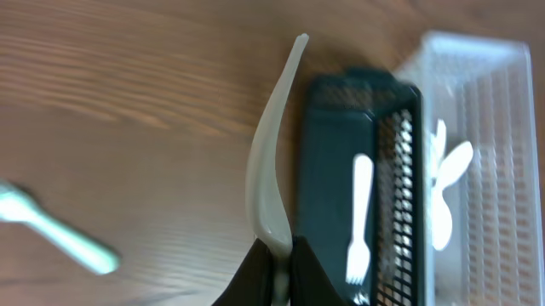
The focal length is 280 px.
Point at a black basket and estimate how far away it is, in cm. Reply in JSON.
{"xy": [362, 107], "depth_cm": 35.0}
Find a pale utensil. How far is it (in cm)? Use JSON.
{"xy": [358, 258], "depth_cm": 34.1}
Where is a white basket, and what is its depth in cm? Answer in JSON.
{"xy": [470, 71], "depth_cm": 36.2}
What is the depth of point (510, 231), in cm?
32.9
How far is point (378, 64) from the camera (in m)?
0.38
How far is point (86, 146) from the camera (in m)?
0.31
